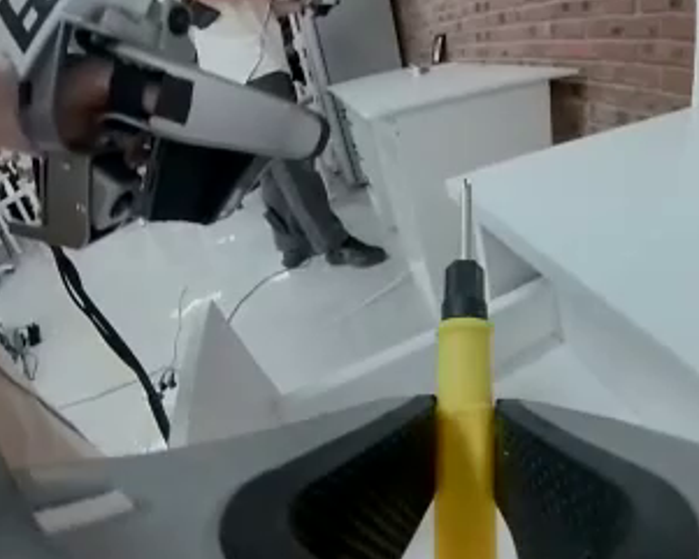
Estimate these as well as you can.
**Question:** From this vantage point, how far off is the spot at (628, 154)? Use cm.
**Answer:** 22.2

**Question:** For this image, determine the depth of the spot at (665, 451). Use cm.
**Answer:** 5.4

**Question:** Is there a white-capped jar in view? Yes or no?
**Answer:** no

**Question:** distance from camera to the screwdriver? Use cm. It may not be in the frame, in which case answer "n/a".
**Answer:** 10.4

